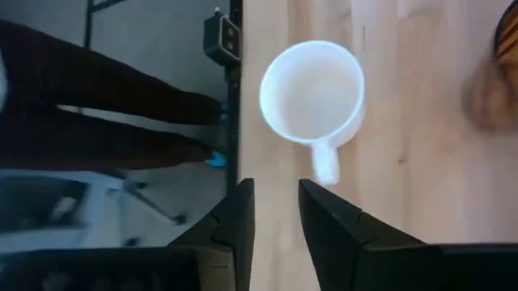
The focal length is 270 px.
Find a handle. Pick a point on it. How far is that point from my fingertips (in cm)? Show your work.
Where the fingertips would meet: pixel (283, 190), depth ~ 10.9 cm
Handle: pixel (324, 153), depth ~ 21.4 cm
Ahead = object depth - fingertip depth = 21.4 - 10.9 = 10.5 cm
Right of the fingertips ~ 4.4 cm
Down from the fingertips ~ -1.2 cm
Straight-line distance = sqrt(ahead**2 + right**2 + down**2) = sqrt(10.5**2 + 4.4**2 + (-1.2)**2) = 11.4 cm
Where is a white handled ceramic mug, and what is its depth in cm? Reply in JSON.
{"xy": [312, 94], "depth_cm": 28.1}
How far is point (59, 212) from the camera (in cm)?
89.2
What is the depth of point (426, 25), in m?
0.27
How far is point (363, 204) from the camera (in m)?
0.27
